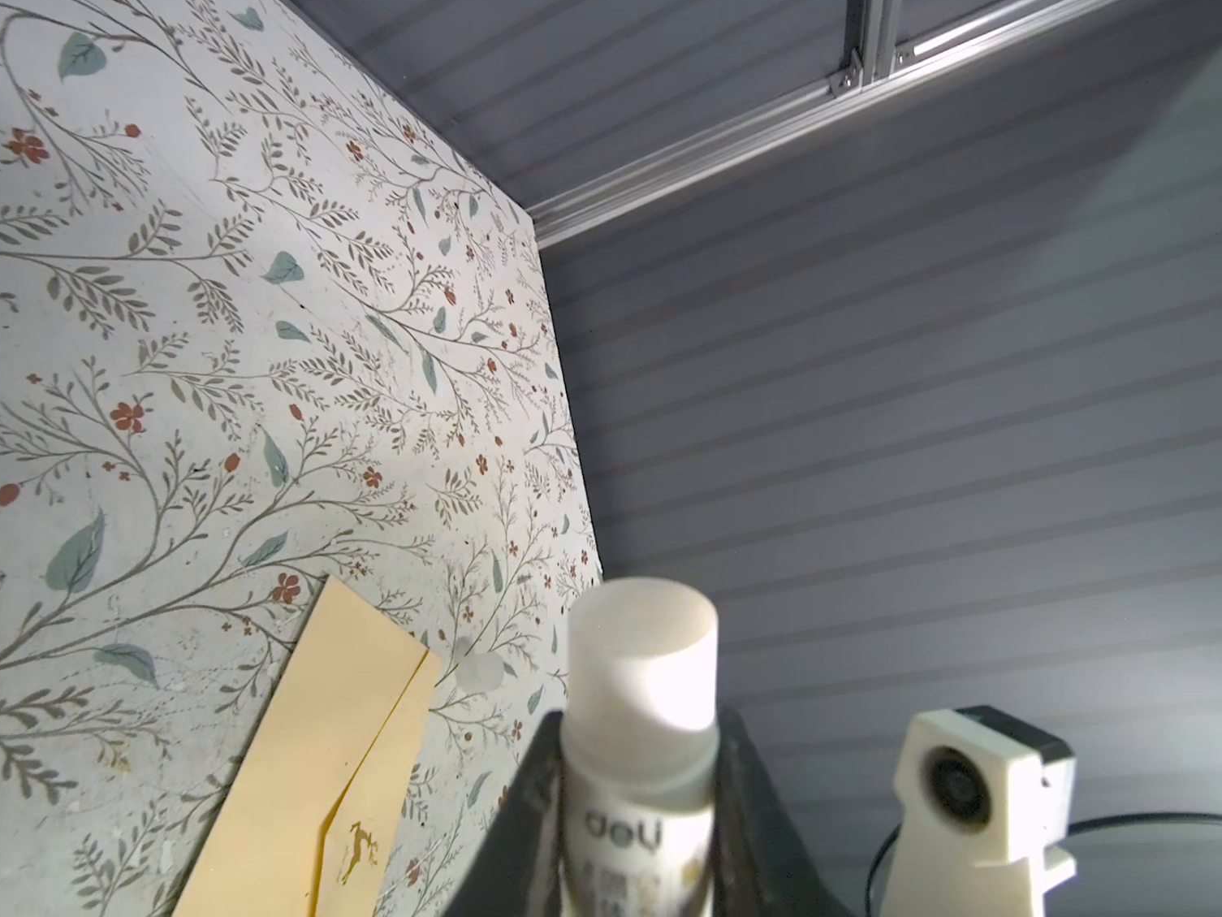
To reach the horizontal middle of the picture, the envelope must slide right.
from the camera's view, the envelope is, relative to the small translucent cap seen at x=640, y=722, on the left.
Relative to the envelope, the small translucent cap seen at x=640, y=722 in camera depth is closer.
